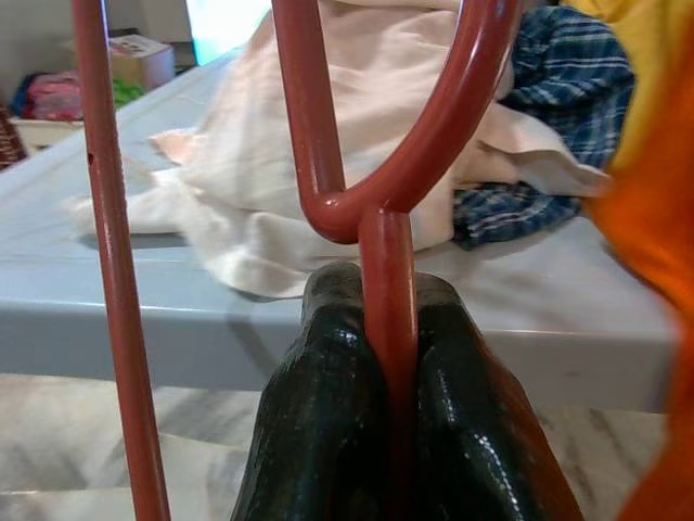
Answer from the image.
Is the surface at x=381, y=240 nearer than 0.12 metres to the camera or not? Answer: yes
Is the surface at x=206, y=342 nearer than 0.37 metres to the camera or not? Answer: yes
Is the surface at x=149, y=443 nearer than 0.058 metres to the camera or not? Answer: no
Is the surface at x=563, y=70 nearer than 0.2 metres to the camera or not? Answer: no
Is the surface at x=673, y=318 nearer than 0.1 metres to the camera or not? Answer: no
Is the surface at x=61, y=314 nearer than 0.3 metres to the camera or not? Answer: yes
